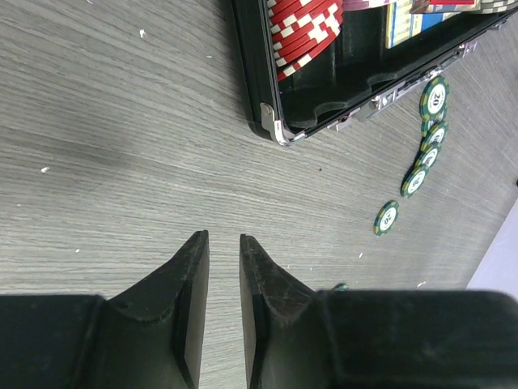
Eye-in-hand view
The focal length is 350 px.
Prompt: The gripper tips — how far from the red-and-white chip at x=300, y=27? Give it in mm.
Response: Around 97 mm, I'd say.

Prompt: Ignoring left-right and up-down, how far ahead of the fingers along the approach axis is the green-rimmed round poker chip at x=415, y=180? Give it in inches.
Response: Approx. 6.3 in.

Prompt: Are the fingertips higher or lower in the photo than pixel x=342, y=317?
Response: The fingertips are higher in the photo.

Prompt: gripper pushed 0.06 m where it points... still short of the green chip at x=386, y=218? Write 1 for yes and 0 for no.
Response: 1

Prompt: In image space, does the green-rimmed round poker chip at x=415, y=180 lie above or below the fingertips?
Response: The green-rimmed round poker chip at x=415, y=180 appears above the fingertips in the 2D image.

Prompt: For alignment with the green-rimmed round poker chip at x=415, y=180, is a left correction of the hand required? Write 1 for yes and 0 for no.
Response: 0

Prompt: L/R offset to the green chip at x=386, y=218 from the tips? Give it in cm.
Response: Maybe 16.7 cm to the right.

